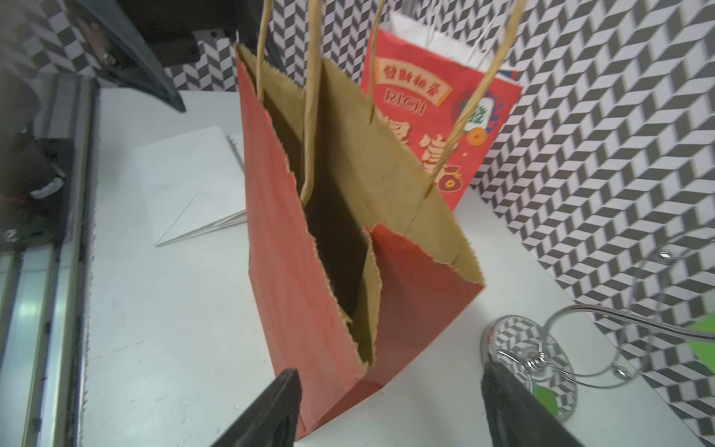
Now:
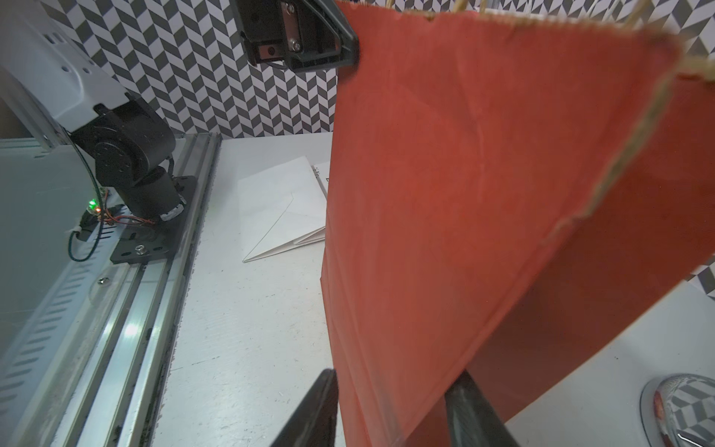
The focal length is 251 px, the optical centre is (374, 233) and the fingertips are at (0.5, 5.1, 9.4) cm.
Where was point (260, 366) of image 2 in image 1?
[189, 344]
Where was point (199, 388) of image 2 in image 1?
[124, 372]
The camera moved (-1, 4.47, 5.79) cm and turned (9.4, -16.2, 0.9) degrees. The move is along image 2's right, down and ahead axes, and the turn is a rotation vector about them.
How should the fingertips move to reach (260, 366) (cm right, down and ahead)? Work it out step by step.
Same point in image 1: (189, 344)
Lens distortion: small
With the camera's turn undone = (189, 344) rotated by (-9.4, 16.2, -0.9) degrees = (273, 378)
Disparity in x = 273 - 260 = 13 px
Pixels from centre = 273 - 374 = -101 px
Depth = (focal length * move right - pixels from centre * move ahead) / disparity = (251 * (-1) - (-101) * 5.79) / 13 = (-251 - (-584.79)) / 13 = 333.79 / 13 = 25.7 cm
Right of the camera ≈ -11.9 cm
Down from the camera ≈ 12.8 cm
From the fingertips = (right, down, depth) - fingertips = (-11.9, 12.8, 25.7) - (0.5, 5.1, 9.4) = (-12.4, 7.7, 16.3) cm
Between the fingers? no
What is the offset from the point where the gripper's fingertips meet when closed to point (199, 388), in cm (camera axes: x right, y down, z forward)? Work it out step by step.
Same point in image 1: (124, 372)
Lens distortion: small, but non-square pixels can throw off triangulation
Depth by eye ≈ 23.9 cm
Right of the camera ≈ -16.9 cm
Down from the camera ≈ 13.8 cm
From the fingertips = (right, down, depth) - fingertips = (-16.9, 13.8, 23.9) - (0.5, 5.1, 9.4) = (-17.4, 8.7, 14.5) cm
Between the fingers? no
